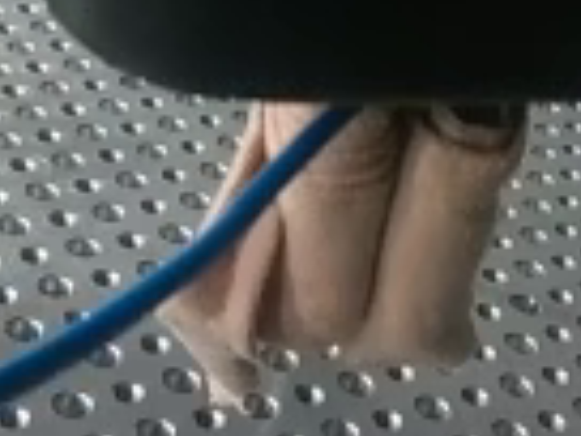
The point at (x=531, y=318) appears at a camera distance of 36.5 cm.
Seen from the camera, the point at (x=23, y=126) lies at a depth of 39.4 cm.
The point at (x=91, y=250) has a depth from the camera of 35.0 cm.
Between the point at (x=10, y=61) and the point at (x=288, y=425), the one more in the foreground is the point at (x=288, y=425).
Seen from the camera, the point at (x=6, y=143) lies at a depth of 38.7 cm.
